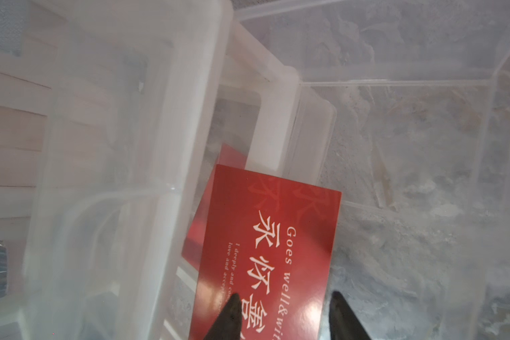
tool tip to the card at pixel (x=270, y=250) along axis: 0.04 metres
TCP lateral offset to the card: left 0.01 metres
